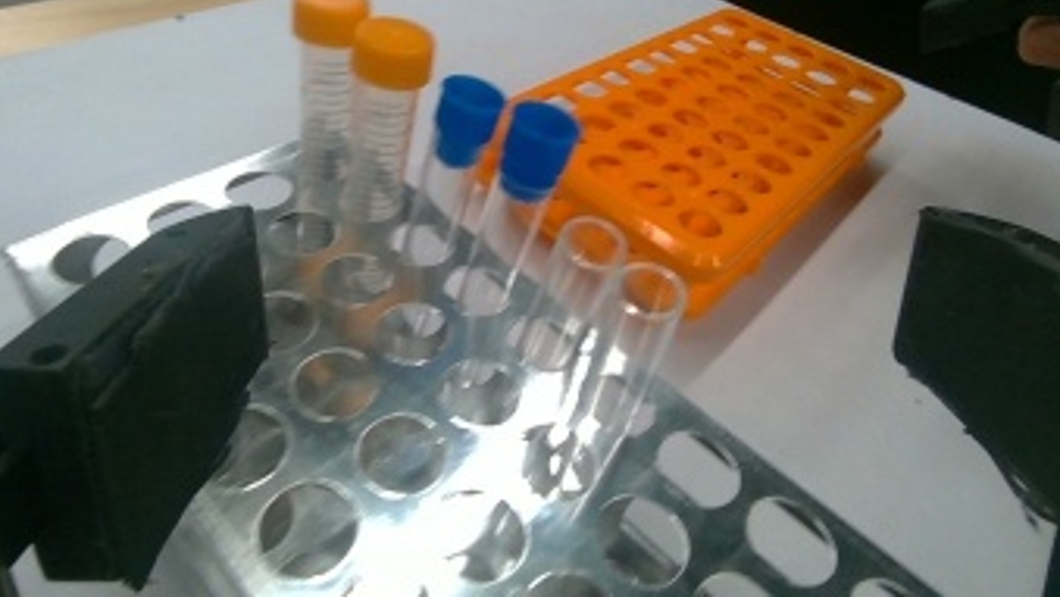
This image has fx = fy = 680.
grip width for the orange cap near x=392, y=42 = 1.9cm
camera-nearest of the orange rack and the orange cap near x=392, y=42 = The orange cap
